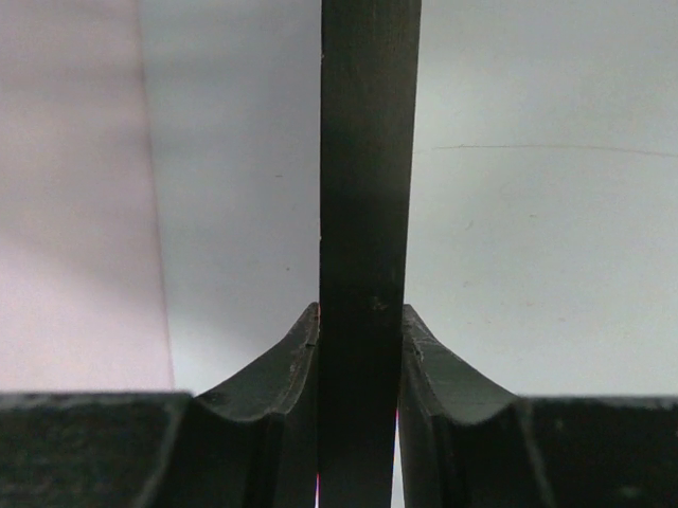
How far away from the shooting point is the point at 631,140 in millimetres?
303

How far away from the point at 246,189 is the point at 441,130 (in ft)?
0.82

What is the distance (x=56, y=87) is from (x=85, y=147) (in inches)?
2.75

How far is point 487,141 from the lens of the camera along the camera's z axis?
1.188 ft

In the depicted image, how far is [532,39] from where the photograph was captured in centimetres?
32.7

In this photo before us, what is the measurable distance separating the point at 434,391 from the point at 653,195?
12.19 inches

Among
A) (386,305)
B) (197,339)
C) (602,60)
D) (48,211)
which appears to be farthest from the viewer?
(197,339)

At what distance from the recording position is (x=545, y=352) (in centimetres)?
37.1

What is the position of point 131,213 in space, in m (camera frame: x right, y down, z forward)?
(-0.273, -0.054, 0.622)

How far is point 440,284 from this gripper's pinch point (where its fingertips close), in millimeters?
280

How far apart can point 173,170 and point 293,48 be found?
9.83 inches

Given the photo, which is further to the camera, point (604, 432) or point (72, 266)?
point (72, 266)

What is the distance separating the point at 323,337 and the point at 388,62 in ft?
0.21

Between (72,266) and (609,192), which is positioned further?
(72,266)

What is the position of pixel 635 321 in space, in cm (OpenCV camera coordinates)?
(22.2, 5.1, 32.6)

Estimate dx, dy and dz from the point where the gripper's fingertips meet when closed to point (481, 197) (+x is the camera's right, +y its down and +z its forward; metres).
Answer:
(0.111, -0.067, 0.226)

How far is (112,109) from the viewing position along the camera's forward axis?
0.58m

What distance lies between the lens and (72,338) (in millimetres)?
589

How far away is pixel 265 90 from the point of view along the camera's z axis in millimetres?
487

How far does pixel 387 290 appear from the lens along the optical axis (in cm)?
10.6

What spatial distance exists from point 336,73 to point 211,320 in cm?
57.7

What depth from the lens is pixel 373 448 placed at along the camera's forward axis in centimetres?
11.4

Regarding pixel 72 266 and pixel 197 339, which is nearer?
pixel 72 266

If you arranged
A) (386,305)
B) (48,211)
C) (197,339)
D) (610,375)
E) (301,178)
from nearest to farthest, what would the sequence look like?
(386,305)
(610,375)
(301,178)
(48,211)
(197,339)

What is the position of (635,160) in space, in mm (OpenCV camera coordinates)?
(208, -66, 304)

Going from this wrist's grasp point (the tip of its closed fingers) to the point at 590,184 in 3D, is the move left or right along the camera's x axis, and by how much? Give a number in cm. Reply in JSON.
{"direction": "right", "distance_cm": 17.8}

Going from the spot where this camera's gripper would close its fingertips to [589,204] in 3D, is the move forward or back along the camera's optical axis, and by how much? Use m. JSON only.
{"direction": "forward", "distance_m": 0.178}
